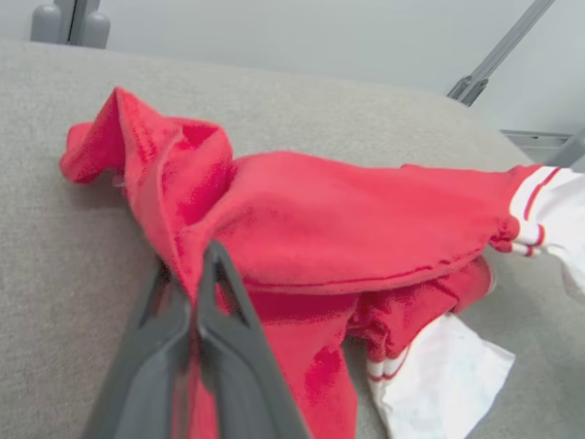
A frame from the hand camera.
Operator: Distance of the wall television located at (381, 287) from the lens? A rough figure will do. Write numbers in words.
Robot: No wall television in view
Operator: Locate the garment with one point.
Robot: (339, 228)
